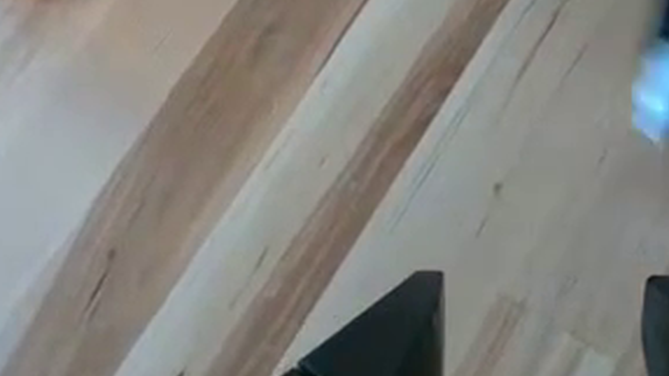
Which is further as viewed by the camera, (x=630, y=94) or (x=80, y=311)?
(x=80, y=311)

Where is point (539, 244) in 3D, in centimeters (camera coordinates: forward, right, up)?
(22.7, 6.3, -1.7)

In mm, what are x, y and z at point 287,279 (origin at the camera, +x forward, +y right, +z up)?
(248, -13, -29)

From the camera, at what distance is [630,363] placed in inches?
8.21

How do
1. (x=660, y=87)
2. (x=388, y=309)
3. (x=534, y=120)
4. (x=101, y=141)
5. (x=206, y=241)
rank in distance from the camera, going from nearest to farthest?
1. (x=388, y=309)
2. (x=660, y=87)
3. (x=534, y=120)
4. (x=206, y=241)
5. (x=101, y=141)

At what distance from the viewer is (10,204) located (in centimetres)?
28.5

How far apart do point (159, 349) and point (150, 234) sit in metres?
0.038

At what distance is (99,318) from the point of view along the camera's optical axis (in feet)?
0.862

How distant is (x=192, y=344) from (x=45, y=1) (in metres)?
0.147

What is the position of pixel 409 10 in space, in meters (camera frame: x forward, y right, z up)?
(0.263, 0.027, 0.062)

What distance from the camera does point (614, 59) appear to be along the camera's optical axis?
0.775 ft

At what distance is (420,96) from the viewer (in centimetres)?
25.2

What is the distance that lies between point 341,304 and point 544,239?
6.6cm

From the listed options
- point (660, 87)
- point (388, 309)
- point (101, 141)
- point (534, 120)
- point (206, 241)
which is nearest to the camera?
point (388, 309)

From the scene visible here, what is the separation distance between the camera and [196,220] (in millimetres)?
263

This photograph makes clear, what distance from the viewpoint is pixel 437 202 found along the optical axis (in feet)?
0.788

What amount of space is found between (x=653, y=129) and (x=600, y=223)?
3.5cm

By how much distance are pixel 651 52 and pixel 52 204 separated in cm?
20.8

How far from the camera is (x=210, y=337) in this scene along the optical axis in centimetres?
24.9

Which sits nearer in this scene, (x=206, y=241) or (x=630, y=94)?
(x=630, y=94)

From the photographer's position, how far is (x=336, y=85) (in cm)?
26.3

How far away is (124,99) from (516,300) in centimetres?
15.5

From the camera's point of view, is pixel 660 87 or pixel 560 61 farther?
pixel 560 61
